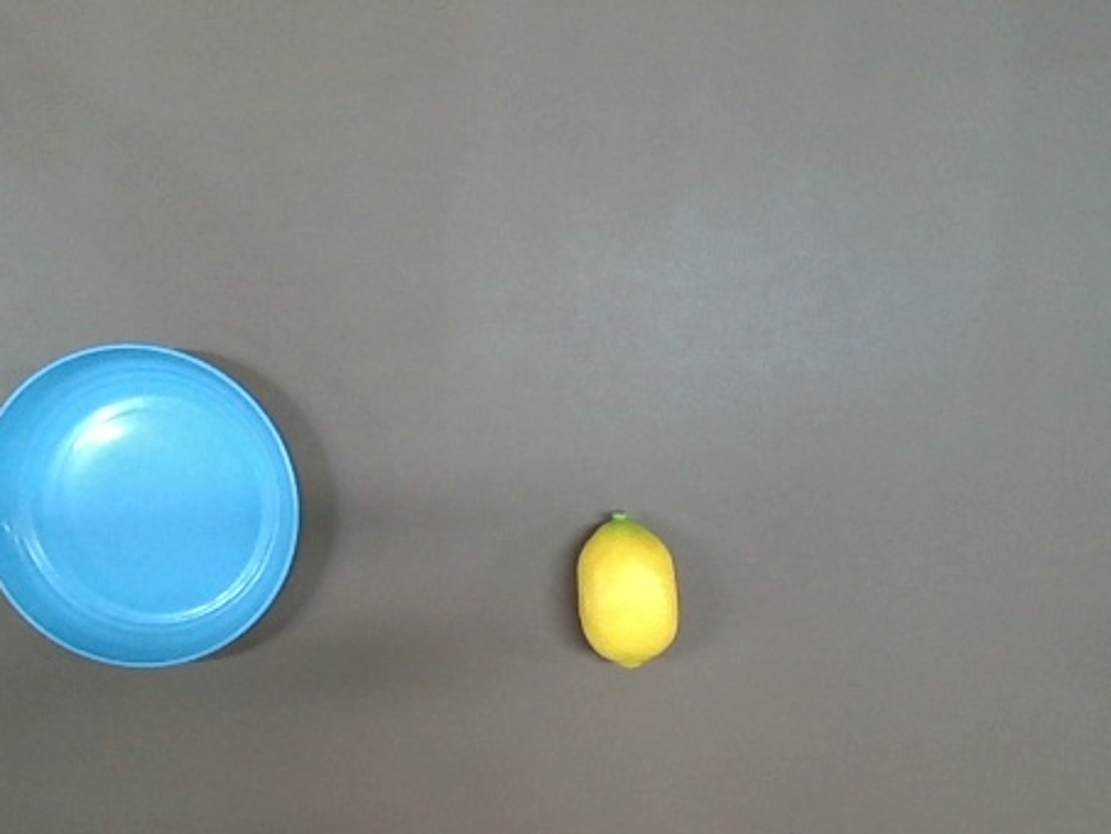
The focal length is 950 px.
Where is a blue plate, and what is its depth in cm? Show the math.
Position in the image: (133, 479)
Edge pixels: (20, 389), (252, 621)
Apparent span = √((252 − 20)² + (621 − 389)²) = 328 px
True span ≈ 20.0 cm
Depth = focal length × true span / apparent span = 950 × 20.0 / 328 = 57.9 cm
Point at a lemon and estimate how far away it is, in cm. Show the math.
Position in the image: (624, 560)
Edge pixels: (621, 513), (632, 665)
Apparent span = √((632 − 621)² + (665 − 513)²) = 152 px
True span ≈ 9.2 cm
Depth = focal length × true span / apparent span = 950 × 9.2 / 152 = 57.5 cm
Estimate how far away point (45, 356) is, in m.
0.597
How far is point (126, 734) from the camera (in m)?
0.626
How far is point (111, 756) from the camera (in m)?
0.628
